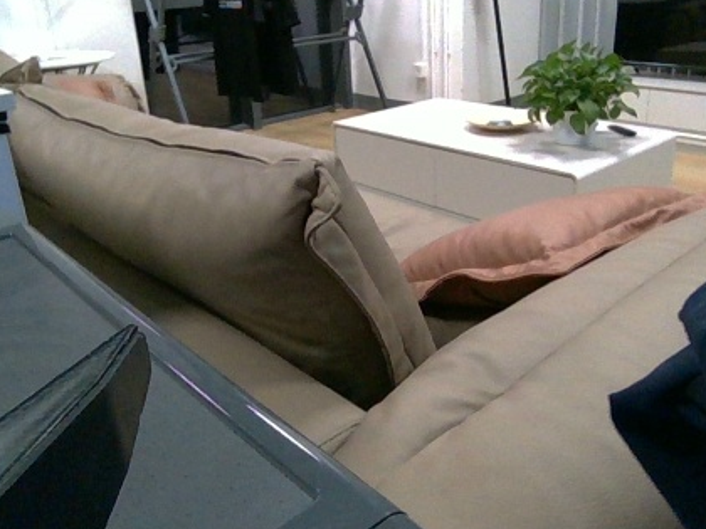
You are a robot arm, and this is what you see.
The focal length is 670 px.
> What's nearer the camera in this picture, the pink cushion at (x=547, y=246) or pixel (x=664, y=276)?
Pixel (x=664, y=276).
> What is the depth value of the beige sofa at (x=212, y=204)? A rough figure will do.
661 millimetres.
> Please tell me the depth of pixel (x=138, y=256) as seen from the camera. A rough figure will do.
785 millimetres.
